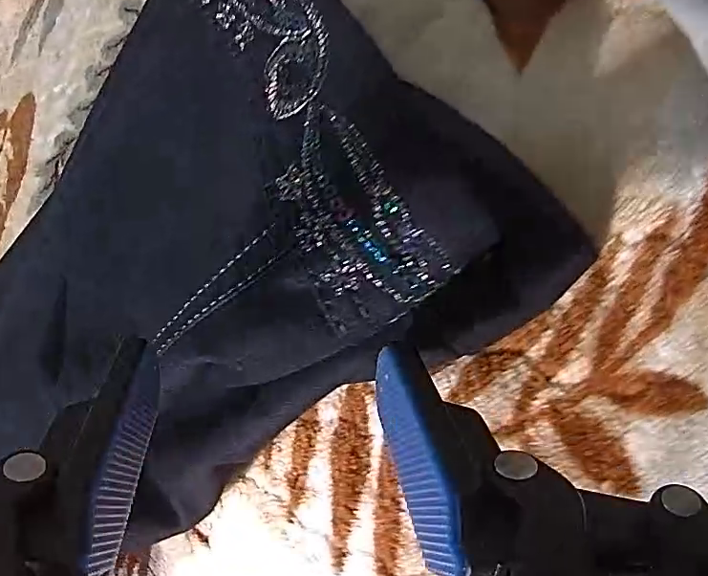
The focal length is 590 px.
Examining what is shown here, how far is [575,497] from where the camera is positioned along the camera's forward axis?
0.258 ft

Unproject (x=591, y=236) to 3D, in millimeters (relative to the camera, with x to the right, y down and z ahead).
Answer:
(61, -11, 140)

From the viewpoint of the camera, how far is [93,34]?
0.297m

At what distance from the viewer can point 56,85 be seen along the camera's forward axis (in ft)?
1.042

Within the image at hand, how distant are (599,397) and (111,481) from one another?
0.107 metres

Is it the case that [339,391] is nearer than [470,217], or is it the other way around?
[470,217]

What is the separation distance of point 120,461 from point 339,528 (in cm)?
9.4

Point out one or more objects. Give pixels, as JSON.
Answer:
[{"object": "pants", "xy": [246, 166]}]

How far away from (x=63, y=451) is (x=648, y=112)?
14.9cm

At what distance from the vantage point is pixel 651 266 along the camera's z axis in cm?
12.9

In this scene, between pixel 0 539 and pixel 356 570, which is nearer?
pixel 0 539

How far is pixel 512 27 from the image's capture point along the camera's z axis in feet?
0.516

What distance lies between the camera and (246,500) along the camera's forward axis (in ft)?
0.621

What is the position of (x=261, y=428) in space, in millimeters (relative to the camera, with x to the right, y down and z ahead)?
(-27, 44, 177)

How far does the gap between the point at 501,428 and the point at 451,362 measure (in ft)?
0.075

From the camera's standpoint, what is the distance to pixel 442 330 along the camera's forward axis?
0.147 meters

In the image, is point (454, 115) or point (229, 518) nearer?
point (454, 115)

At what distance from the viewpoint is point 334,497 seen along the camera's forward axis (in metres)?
0.168
